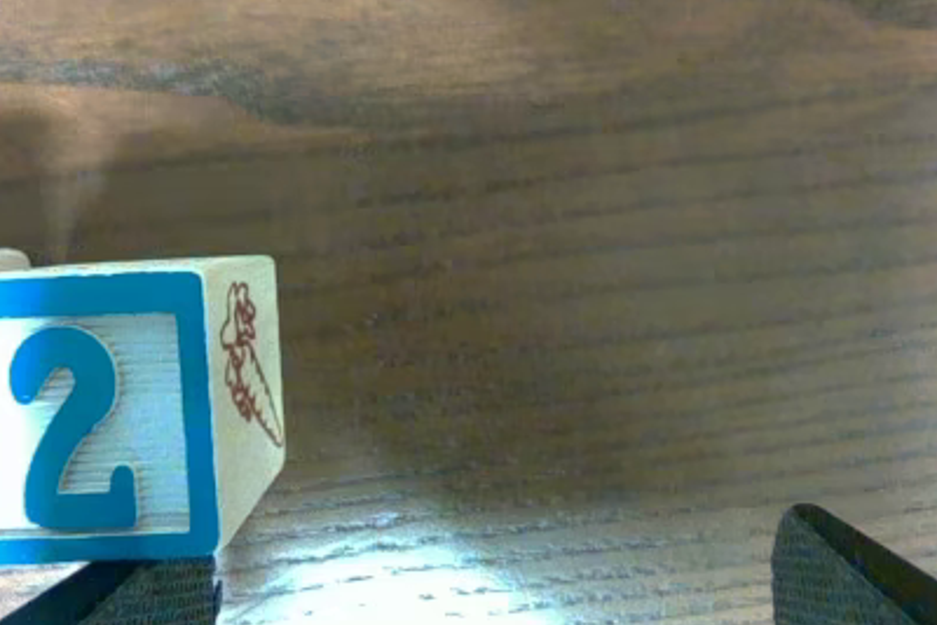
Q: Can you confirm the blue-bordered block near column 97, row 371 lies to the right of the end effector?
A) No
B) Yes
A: A
